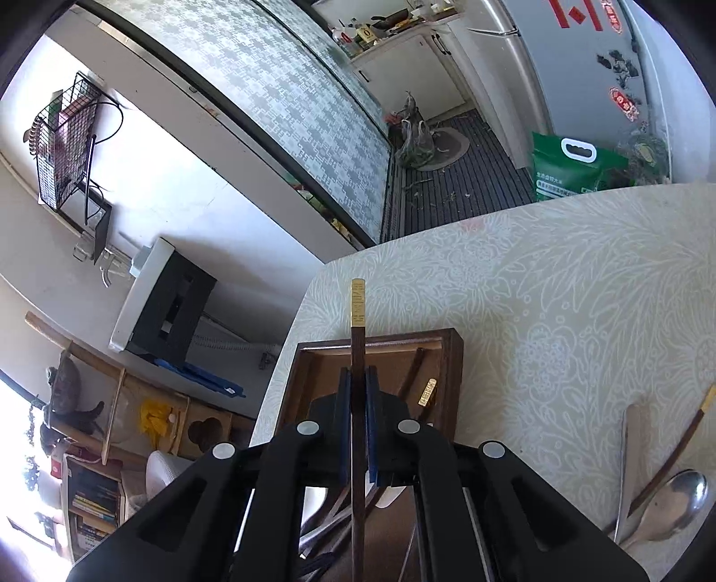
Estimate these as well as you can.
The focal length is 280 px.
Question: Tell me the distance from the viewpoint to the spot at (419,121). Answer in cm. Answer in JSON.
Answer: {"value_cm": 136.2}

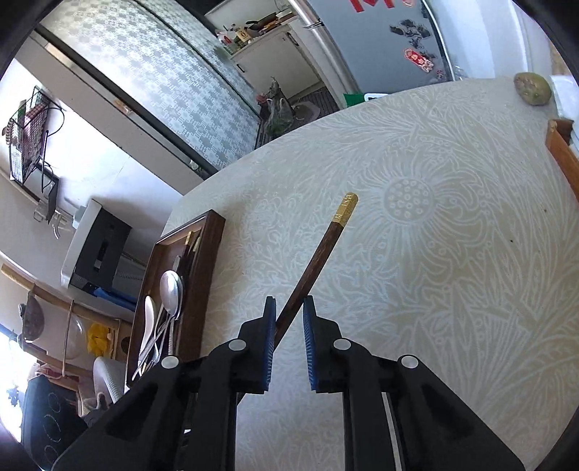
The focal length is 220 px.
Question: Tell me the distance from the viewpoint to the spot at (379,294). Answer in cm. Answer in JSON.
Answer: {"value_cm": 14.7}

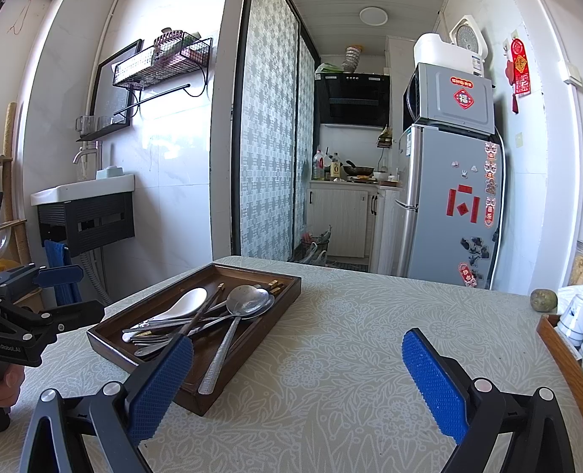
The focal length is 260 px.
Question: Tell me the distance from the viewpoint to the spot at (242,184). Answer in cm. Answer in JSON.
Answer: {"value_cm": 113.4}

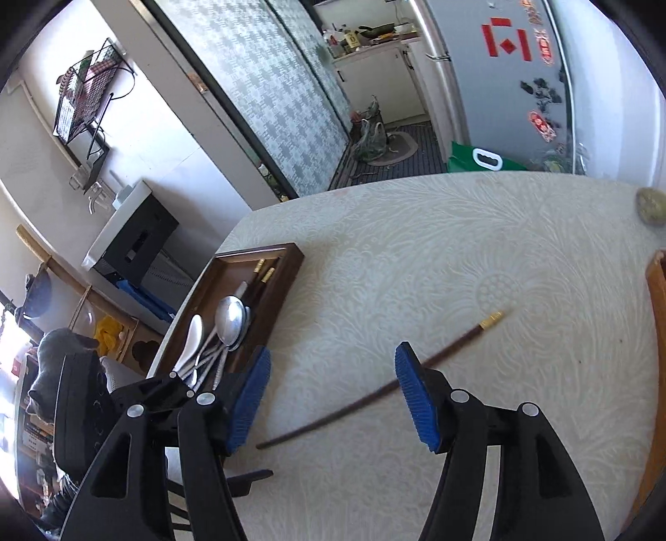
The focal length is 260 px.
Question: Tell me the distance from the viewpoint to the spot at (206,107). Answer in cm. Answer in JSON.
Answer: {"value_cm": 58.3}

